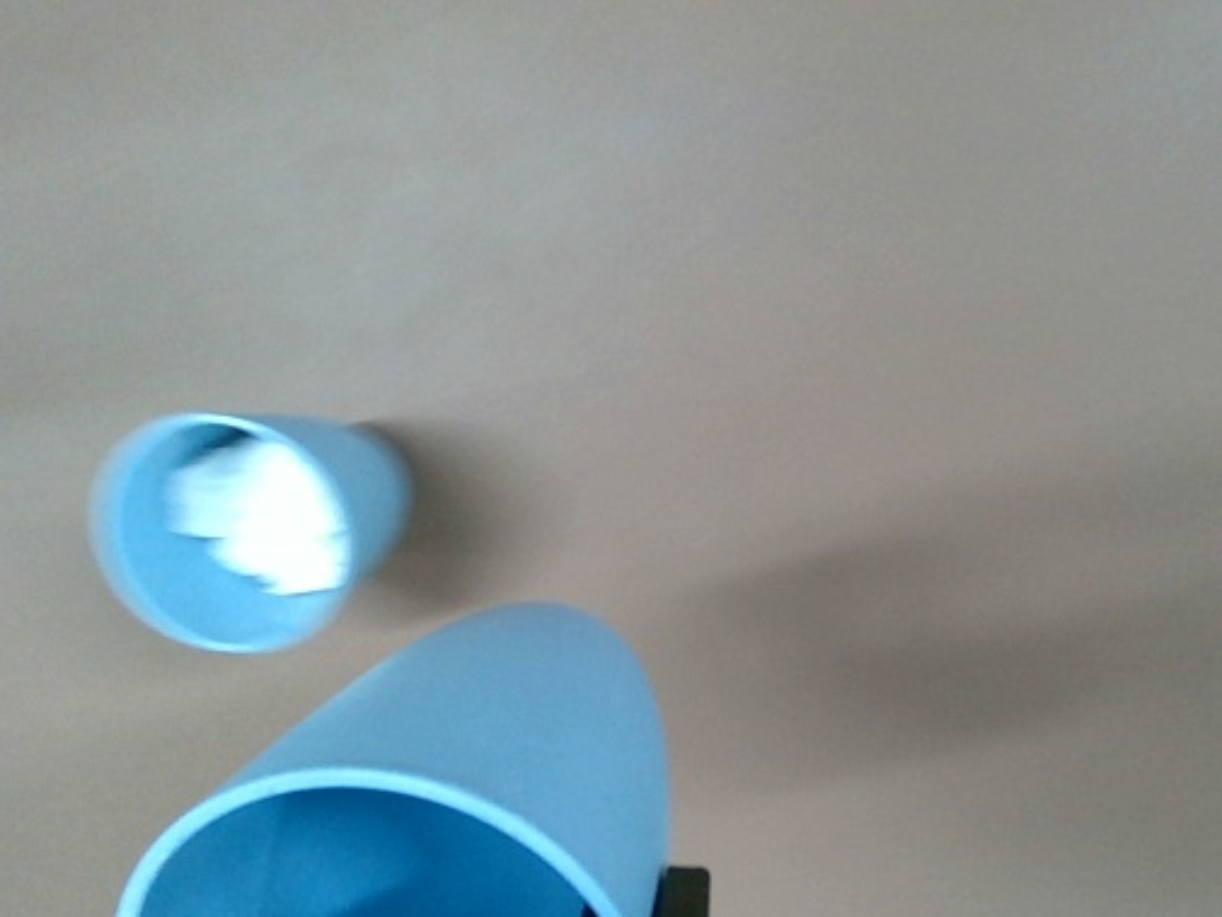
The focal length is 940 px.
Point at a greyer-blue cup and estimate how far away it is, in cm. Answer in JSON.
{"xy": [424, 840], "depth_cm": 20.2}
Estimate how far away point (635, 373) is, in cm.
39.1
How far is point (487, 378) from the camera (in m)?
0.390
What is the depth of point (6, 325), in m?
0.383
